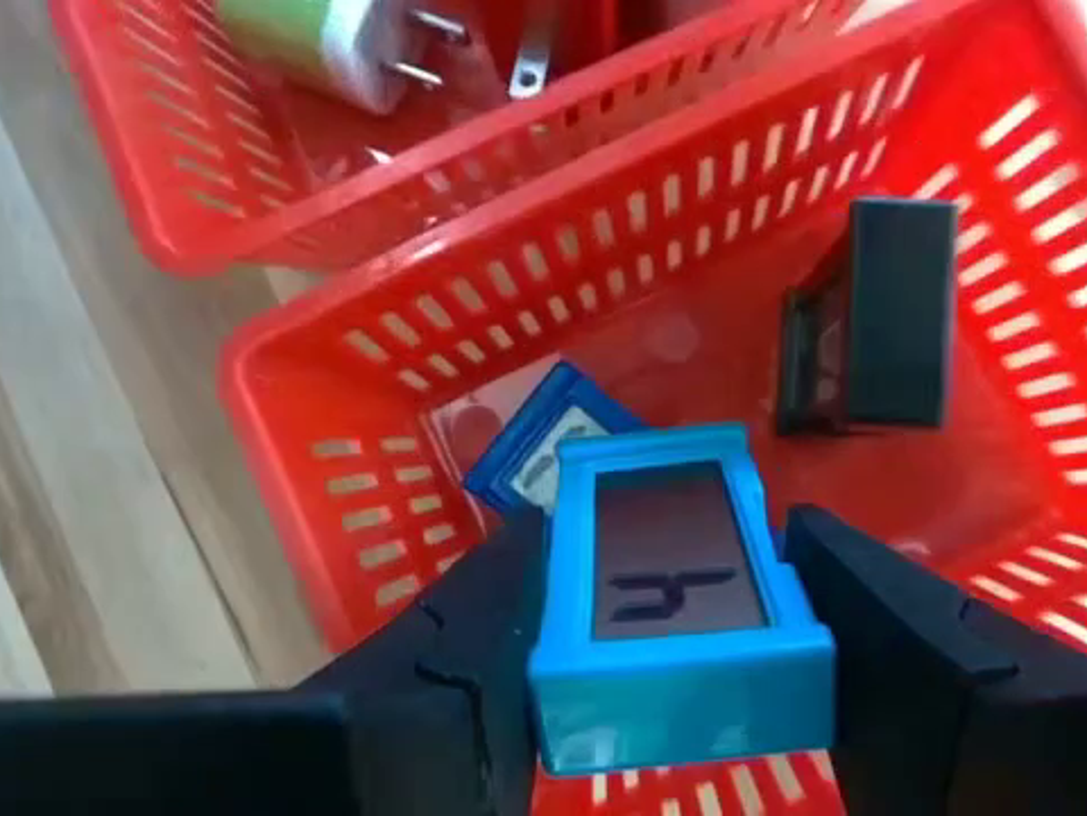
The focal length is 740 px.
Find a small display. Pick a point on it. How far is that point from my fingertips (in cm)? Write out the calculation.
Where the fingertips would meet: pixel (680, 530), depth ≈ 10.9 cm
Small display: pixel (673, 567), depth ≈ 9.5 cm
Ahead = object depth − fingertip depth = 9.5 − 10.9 = -1.4 cm
Right of the fingertips ≈ -0.2 cm
Down from the fingertips ≈ 0.2 cm
Total distance = √(ahead² + right² + down²) = √((-1.4)² + (-0.2)² + 0.2²) = 1.4 cm
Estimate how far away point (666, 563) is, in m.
0.096
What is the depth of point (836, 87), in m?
0.127
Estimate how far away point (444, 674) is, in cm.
6.0
